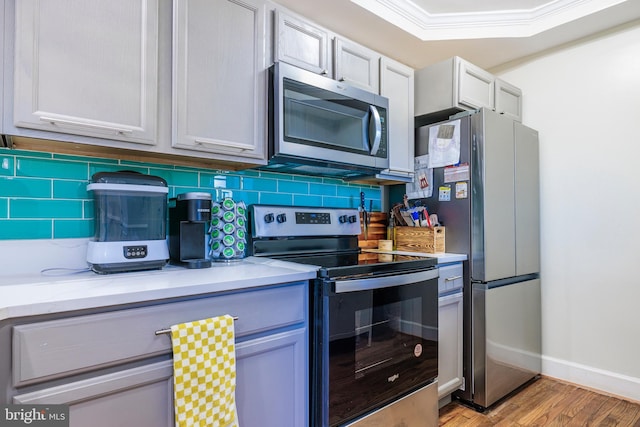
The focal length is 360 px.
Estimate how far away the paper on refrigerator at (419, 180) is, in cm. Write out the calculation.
Edge pixels: (419, 156), (419, 199)
Real size ≈ 30.0 cm
Size in pixels = 199 - 156 = 43 px
Distance from the camera = focal length * real size / size in pixels = 360 * 30.0 / 43 = 251.2 cm
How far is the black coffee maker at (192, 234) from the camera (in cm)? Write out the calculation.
Edge pixels: (190, 191), (190, 268)
Real size ≈ 32.9 cm
Size in pixels = 268 - 191 = 77 px
Distance from the camera = focal length * real size / size in pixels = 360 * 32.9 / 77 = 153.8 cm
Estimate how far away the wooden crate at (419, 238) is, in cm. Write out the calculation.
Edge pixels: (393, 240), (445, 240)
Real size ≈ 33.8 cm
Size in pixels = 445 - 393 = 52 px
Distance from the camera = focal length * real size / size in pixels = 360 * 33.8 / 52 = 234.0 cm
